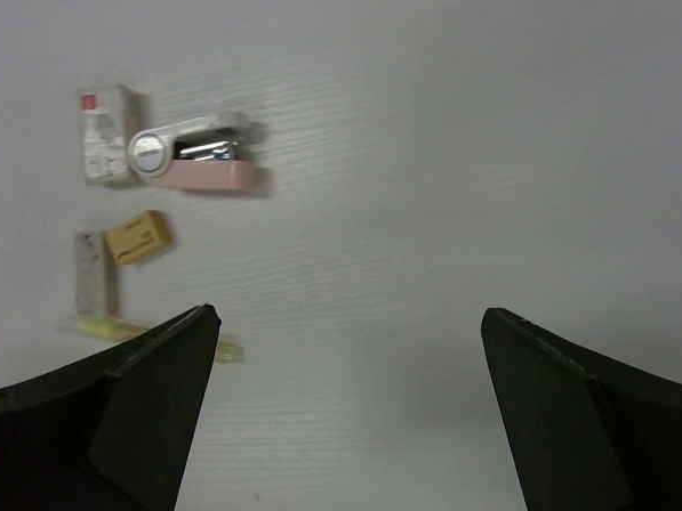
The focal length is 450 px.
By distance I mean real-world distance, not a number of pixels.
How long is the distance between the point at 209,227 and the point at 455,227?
139 millimetres

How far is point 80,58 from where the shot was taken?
27.2 cm

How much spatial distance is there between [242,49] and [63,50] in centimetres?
11.7

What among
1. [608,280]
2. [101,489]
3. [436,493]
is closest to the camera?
[101,489]

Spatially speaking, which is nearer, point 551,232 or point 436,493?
point 551,232

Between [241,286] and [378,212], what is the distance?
90 mm

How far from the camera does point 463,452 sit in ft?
0.793

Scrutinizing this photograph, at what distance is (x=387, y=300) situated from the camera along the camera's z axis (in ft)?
0.803

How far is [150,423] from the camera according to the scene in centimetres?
10.2

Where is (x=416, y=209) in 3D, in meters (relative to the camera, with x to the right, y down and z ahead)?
(0.040, -0.024, 0.238)

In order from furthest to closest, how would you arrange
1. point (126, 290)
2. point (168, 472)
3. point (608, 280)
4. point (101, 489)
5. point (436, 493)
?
1. point (126, 290)
2. point (436, 493)
3. point (608, 280)
4. point (168, 472)
5. point (101, 489)

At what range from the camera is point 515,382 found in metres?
0.118

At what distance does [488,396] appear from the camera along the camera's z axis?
0.237m

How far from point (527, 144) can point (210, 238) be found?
0.592ft

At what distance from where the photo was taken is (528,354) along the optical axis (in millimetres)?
110

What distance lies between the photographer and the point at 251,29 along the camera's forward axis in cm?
25.0

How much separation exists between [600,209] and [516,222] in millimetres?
40

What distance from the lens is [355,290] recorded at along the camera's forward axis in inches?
9.76

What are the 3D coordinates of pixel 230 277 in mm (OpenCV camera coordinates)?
(-64, 13, 263)

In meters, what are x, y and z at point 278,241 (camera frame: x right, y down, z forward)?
(-0.035, -0.008, 0.255)

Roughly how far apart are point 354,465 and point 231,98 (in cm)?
22.0

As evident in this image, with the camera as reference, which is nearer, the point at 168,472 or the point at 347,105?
the point at 168,472

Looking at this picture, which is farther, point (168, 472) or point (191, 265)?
point (191, 265)
